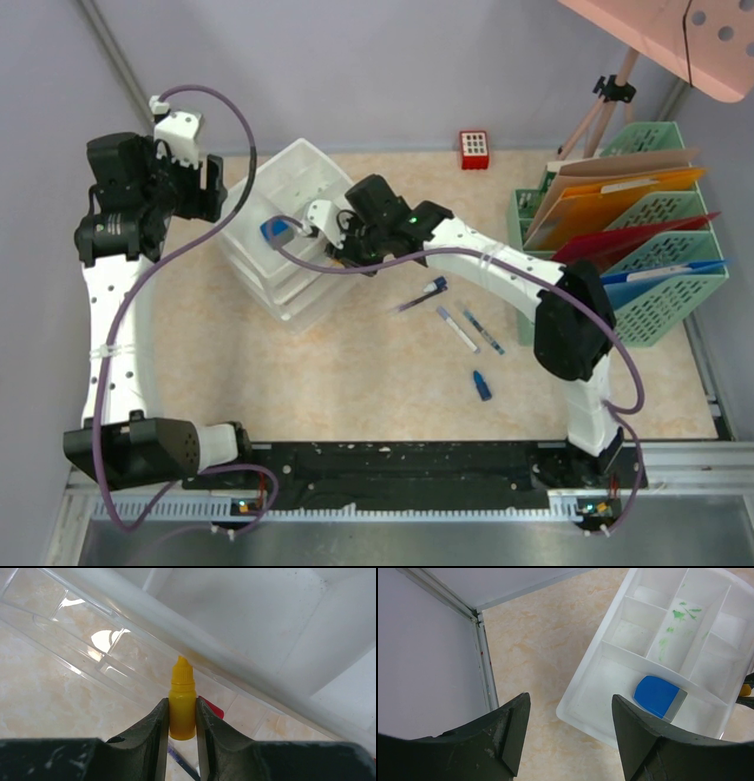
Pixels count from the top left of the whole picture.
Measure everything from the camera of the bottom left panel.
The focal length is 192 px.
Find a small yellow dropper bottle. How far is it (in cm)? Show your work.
Position in the image: (182, 684)
Endpoints: (168, 698), (196, 698)
Size in the image = 196 - 168 = 28 px
Real size ≈ 1.9 cm
Distance from the camera = focal length × real size / size in the image = 192 × 1.9 / 28 = 13.0 cm
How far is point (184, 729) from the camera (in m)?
0.133
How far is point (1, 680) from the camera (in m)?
0.243
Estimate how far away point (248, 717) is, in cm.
31.2
